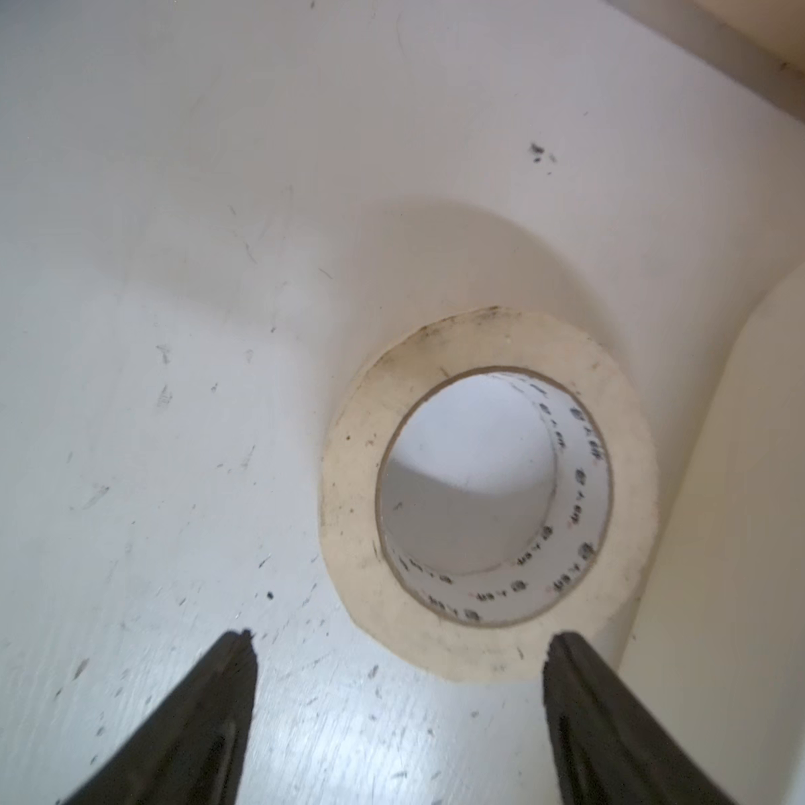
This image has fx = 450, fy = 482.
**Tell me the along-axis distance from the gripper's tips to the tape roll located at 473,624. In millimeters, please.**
39 millimeters

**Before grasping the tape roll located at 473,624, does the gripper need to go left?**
no

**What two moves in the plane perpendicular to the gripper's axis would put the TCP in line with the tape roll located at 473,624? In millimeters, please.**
right: 24 millimeters and down: 41 millimeters

